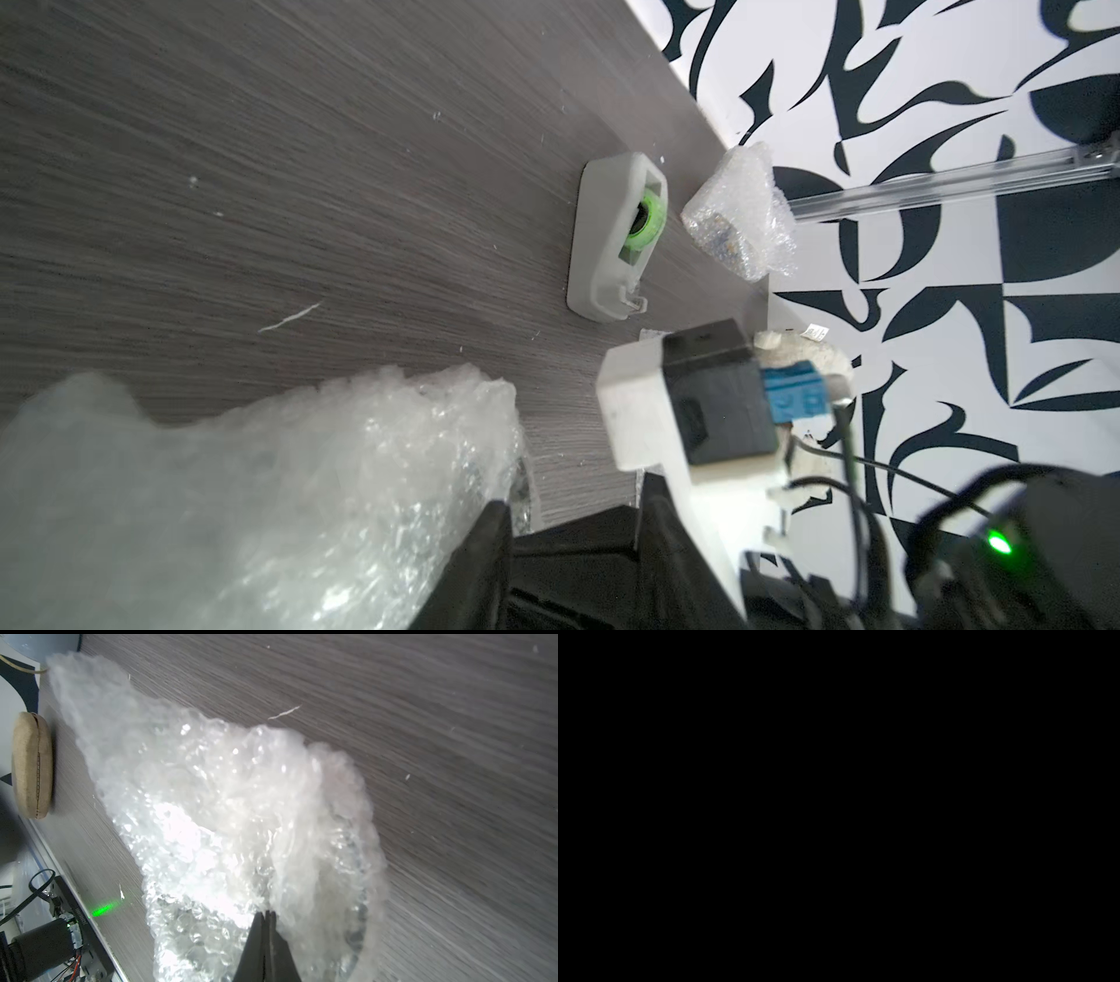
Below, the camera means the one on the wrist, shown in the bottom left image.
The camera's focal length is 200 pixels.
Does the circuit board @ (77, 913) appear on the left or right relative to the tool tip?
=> Left!
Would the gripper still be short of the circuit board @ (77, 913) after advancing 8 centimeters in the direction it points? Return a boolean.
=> True
